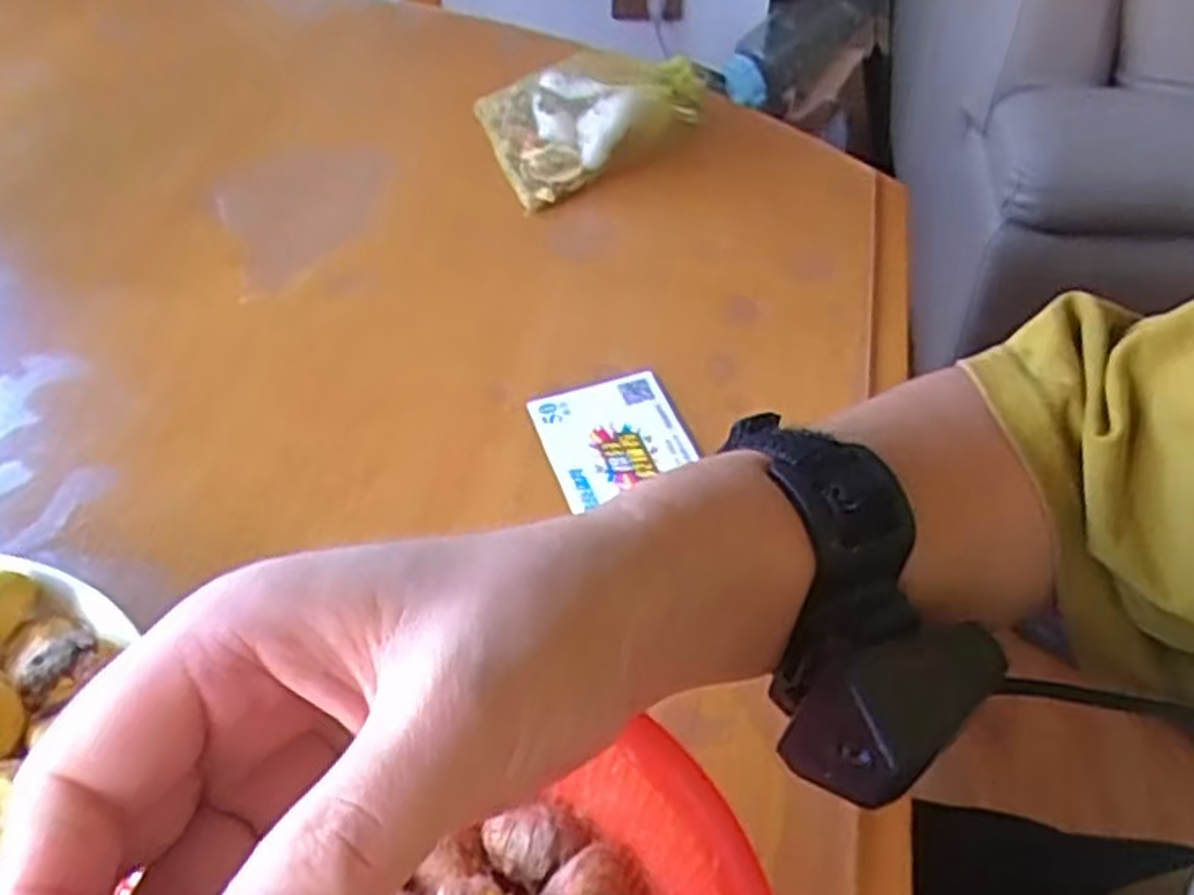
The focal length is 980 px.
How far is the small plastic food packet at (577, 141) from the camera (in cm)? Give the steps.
Edges: (497, 162), (694, 64)
Physical span ~ 11.2 cm
Apparent span = sqrt((694 - 497)**2 + (162 - 64)**2) = 220 px
Distance = focal length * physical span / apparent span = 980 * 11.2 / 220 = 49.9 cm
